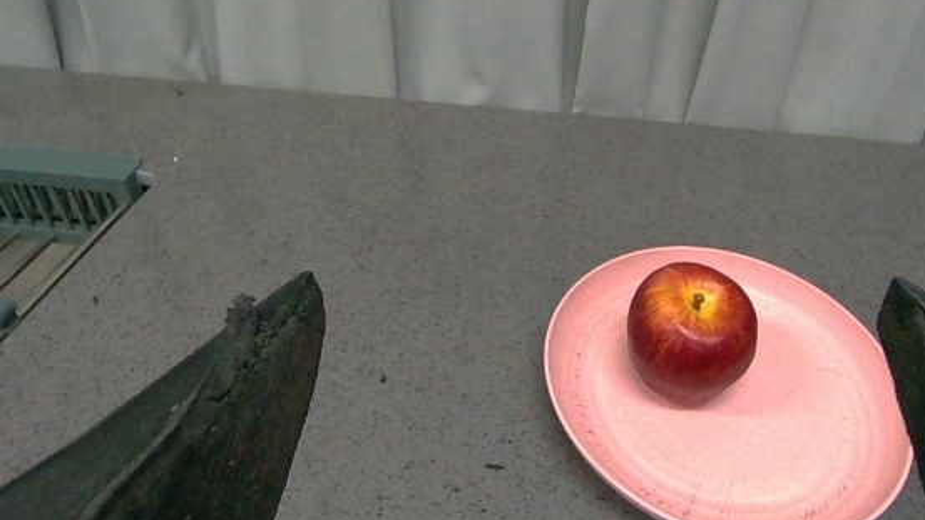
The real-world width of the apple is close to eight centimetres.
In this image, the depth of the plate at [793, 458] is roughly thirty-nine centimetres.
